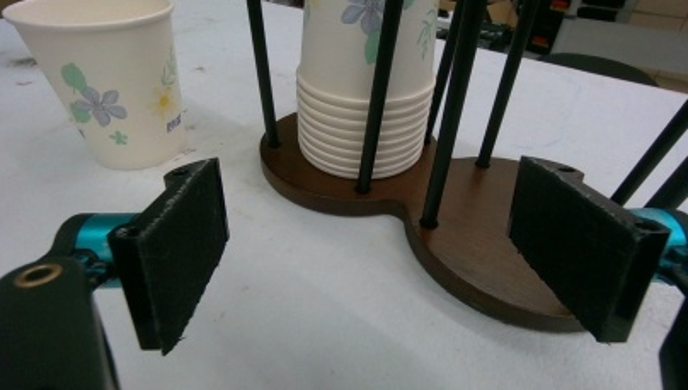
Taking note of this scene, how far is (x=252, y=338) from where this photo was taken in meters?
0.134

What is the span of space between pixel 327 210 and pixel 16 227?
14.8cm

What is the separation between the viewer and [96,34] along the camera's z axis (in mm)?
161

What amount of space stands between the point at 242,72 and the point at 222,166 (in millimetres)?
150

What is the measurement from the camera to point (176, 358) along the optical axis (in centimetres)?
12.7

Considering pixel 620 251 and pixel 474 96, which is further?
pixel 474 96

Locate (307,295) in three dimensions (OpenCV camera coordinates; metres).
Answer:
(-0.015, 0.041, 0.150)

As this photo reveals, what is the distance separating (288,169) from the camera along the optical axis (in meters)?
0.198

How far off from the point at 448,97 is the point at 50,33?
0.170 m

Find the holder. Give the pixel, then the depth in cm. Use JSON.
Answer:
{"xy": [481, 242], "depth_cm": 16.2}

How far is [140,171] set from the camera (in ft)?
0.690

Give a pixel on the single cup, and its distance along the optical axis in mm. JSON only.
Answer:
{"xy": [106, 77], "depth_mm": 174}

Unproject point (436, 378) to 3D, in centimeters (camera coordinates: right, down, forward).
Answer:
(3.2, 6.3, 12.6)

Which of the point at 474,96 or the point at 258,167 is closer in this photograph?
the point at 258,167

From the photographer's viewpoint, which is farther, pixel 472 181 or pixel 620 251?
pixel 472 181

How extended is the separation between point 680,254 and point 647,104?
32.2cm

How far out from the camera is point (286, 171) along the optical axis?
197 mm

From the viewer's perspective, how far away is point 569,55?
3.527 ft

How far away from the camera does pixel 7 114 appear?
0.829ft
